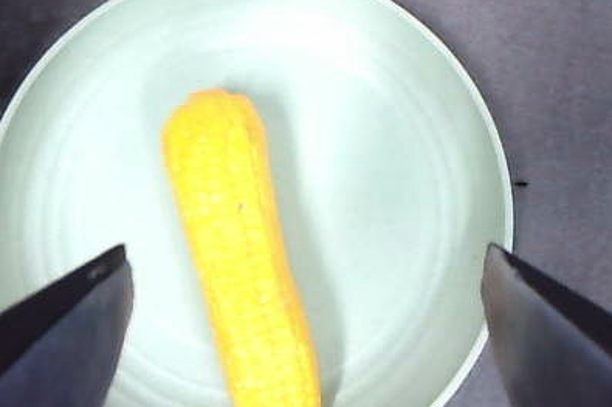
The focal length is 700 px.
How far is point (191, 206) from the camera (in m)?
0.251
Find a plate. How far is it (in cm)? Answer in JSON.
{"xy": [405, 147], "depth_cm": 28.9}
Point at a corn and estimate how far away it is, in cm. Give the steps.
Location: (242, 271)
Endpoints: (199, 284), (289, 263)
Size in pixels = sqrt((289 - 199)^2 + (284 - 263)^2) = 92 px
True size: about 3.3 cm
Distance = focal length * true size / size in pixels = 700 * 3.3 / 92 = 25.1 cm
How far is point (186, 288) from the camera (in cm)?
27.8
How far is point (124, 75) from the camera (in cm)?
29.3
